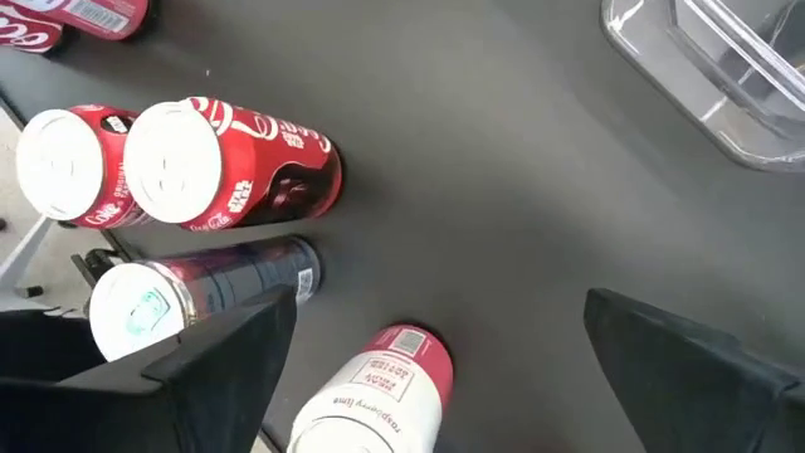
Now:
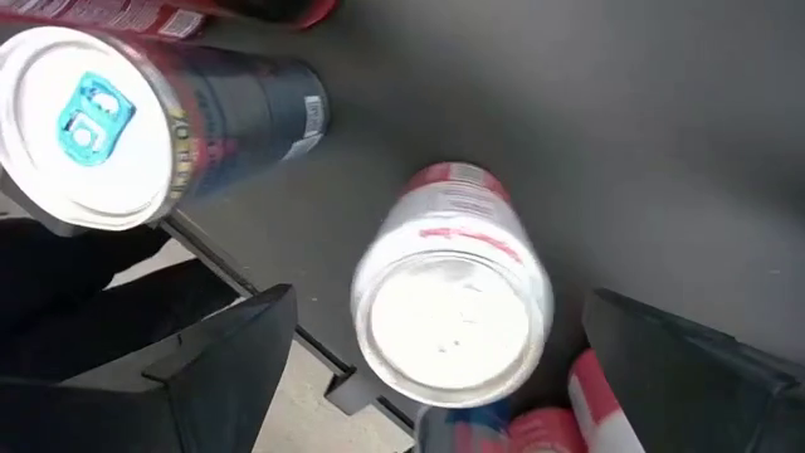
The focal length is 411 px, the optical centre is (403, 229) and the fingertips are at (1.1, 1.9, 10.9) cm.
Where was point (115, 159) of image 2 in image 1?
[152, 334]
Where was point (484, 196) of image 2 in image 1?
[402, 370]
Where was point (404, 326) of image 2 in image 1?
out of view
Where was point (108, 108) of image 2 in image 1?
[155, 306]
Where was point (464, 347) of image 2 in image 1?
out of view
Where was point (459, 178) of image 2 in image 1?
[396, 347]
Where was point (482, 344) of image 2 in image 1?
out of view
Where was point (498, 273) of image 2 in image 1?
[383, 440]
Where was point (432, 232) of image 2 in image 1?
[341, 400]
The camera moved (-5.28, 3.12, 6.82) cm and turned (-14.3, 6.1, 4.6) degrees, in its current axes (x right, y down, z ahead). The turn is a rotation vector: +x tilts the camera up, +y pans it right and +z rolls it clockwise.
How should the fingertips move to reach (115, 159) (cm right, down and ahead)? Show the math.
In image 1: (152, 334)
Lens distortion: small
Without the rotation = (152, 334) rotated by (14.3, -6.1, -4.6) degrees = (105, 255)
Parallax in y = 255 - 159 = 96 px
Pixels from centre = 255 - 229 = 26 px
Depth = (focal length × move down - pixels from centre × move ahead) / parallax = (411 × 3.12 - 26 × 6.82) / 96 = (1282.32 - 177.32) / 96 = 1105 / 96 = 11.5 cm
Right of the camera = (x - centre x) × depth / focal length = (115 - 403) × 11.5 / 411 = -8.1 cm
Down from the camera = (y - centre y) × depth / focal length = (159 - 229) × 11.5 / 411 = -2.0 cm
Offset = (right, down, depth) - fingertips = (-8.1, -2.0, 11.5) - (1.1, 1.9, 10.9) = (-9.2, -3.9, 0.6) cm
Between the fingers? no
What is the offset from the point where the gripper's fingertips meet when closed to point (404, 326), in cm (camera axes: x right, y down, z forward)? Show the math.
In image 1: out of view, so can't triangulate
Depth ≈ 15.5 cm
Right of the camera = (x - centre x) × depth / focal length = (404 - 403) × 15.5 / 411 = 0.0 cm
Down from the camera = (y - centre y) × depth / focal length = (326 - 229) × 15.5 / 411 = 3.7 cm
Offset = (right, down, depth) - fingertips = (0.0, 3.7, 15.5) - (1.1, 1.9, 10.9) = (-1.1, 1.8, 4.6) cm
Between the fingers? no
